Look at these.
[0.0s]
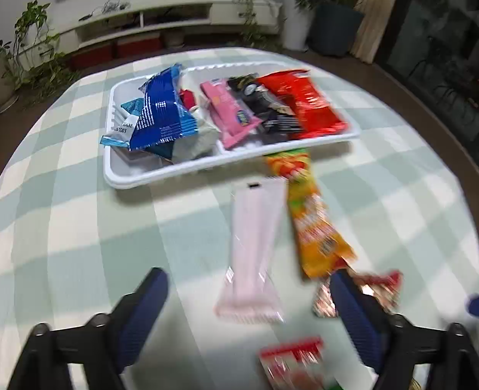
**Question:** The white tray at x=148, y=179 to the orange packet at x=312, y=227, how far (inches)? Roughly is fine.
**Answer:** 5 inches

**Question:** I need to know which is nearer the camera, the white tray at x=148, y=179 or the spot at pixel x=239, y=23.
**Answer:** the white tray at x=148, y=179

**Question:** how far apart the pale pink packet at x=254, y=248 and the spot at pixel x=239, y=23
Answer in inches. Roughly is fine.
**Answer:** 84 inches

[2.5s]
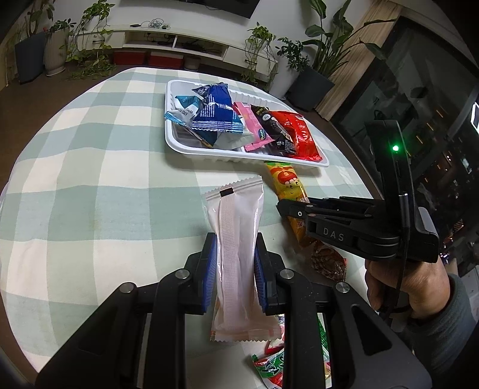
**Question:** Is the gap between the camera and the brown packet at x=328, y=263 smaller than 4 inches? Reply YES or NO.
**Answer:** NO

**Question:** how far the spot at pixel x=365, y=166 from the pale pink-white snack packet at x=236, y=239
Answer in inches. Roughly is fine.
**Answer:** 107 inches

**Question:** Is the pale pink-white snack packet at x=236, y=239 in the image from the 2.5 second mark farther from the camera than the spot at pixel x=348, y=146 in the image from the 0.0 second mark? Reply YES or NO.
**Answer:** NO

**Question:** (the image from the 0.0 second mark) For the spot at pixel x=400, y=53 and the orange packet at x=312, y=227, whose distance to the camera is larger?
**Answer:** the spot at pixel x=400, y=53

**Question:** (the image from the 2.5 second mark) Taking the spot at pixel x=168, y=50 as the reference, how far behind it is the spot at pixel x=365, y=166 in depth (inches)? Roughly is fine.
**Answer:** 26 inches

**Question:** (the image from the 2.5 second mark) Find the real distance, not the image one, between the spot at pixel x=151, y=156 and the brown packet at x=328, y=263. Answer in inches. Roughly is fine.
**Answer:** 10 inches

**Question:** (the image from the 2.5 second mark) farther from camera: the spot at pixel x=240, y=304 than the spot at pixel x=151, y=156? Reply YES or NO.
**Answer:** NO

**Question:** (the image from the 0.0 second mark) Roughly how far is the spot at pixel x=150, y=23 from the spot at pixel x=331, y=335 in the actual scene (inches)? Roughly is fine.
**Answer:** 85 inches

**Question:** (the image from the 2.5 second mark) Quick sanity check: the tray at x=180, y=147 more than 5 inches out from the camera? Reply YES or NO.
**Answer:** YES

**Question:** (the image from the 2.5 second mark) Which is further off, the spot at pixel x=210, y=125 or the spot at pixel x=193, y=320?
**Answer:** the spot at pixel x=210, y=125

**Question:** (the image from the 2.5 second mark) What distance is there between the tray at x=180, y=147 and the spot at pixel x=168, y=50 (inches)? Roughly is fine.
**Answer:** 80 inches

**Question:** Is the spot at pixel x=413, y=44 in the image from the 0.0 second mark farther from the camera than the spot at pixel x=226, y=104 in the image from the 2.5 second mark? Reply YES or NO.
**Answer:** YES

